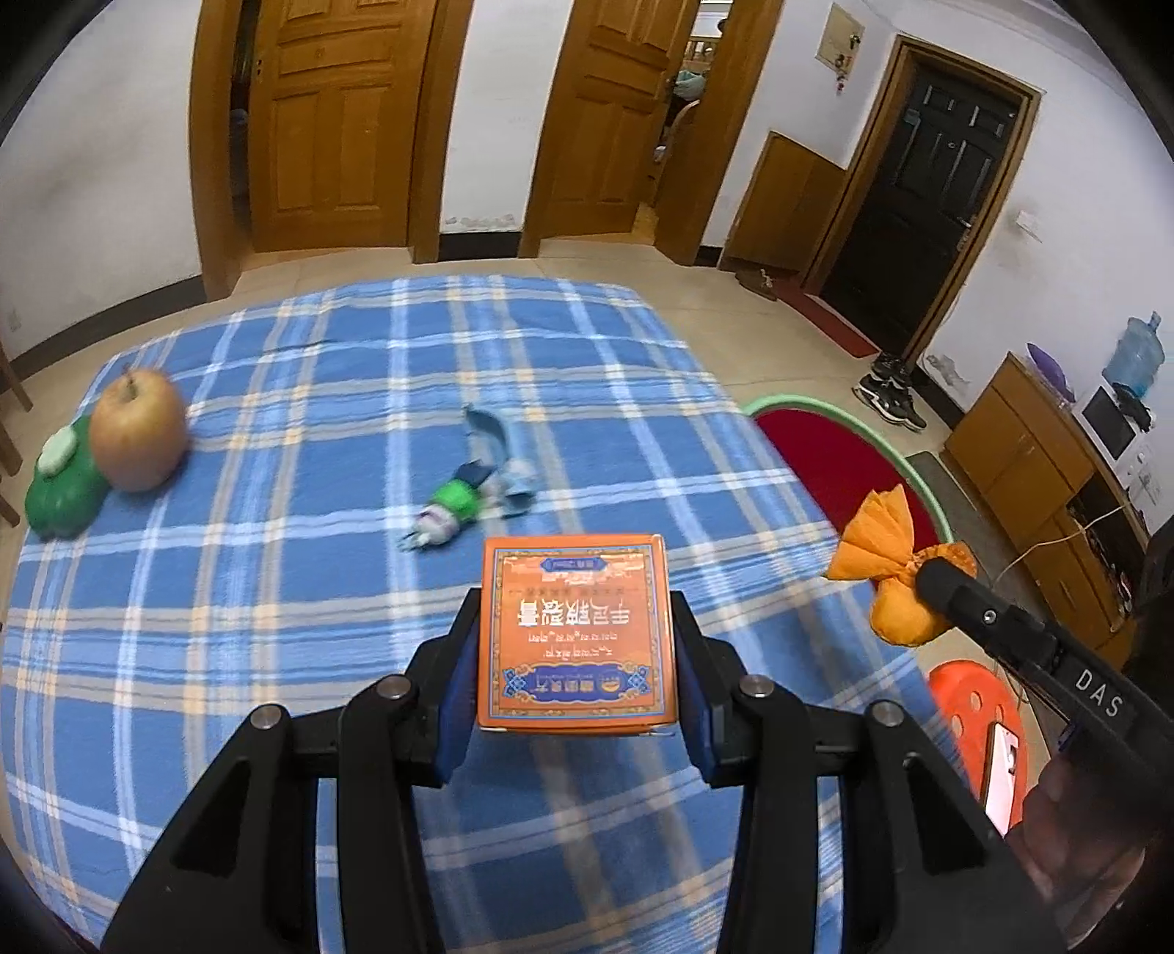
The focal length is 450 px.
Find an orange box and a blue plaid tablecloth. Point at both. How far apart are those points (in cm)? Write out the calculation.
Orange box: at (576, 632), depth ≈ 9.6 cm
Blue plaid tablecloth: at (293, 624), depth ≈ 15.9 cm
Difference in the image plane ≈ 12.6 cm
Depth difference = 15.9 - 9.6 = 6.3 cm
Straight-line distance = √(difference in the image plane² + depth difference²) = √(12.6² + 6.3²) = 14.1 cm
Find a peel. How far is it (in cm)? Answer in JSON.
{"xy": [892, 569], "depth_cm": 14.9}
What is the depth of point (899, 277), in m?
1.955
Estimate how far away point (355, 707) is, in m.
0.068
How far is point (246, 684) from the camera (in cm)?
13.5
